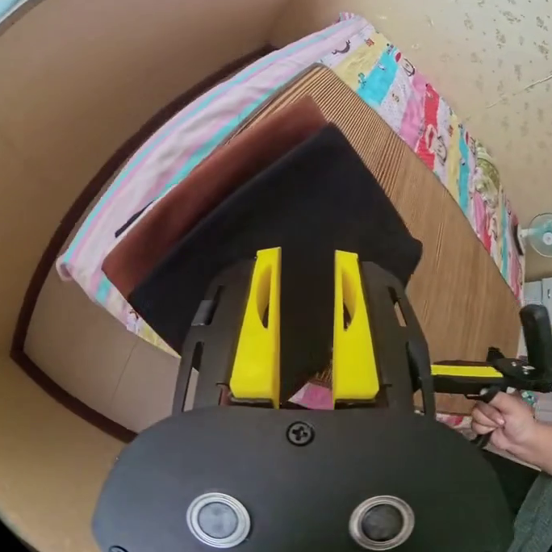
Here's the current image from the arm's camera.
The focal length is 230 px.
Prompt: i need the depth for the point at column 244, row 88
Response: 18.7 in

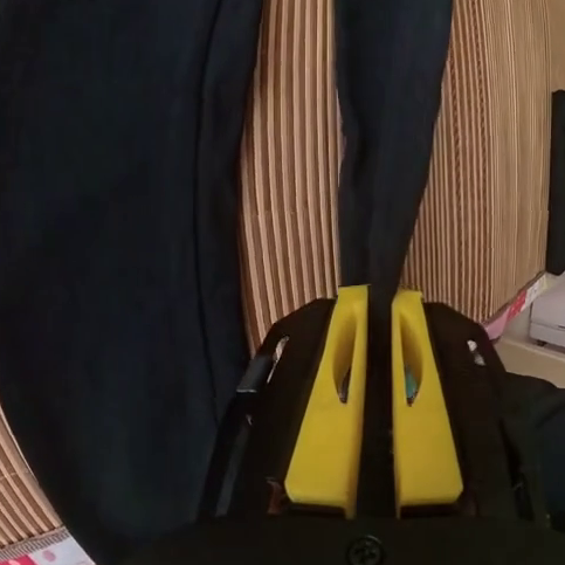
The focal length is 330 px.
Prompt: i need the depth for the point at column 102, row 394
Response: 9.7 in

